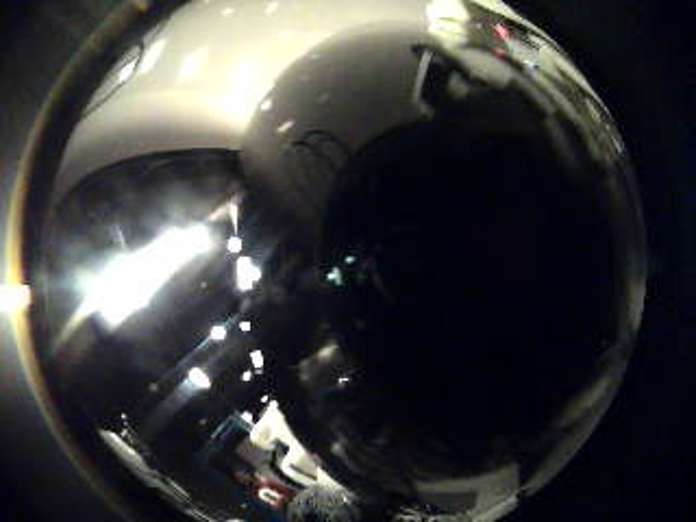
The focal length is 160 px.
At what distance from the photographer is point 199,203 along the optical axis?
231.0 cm
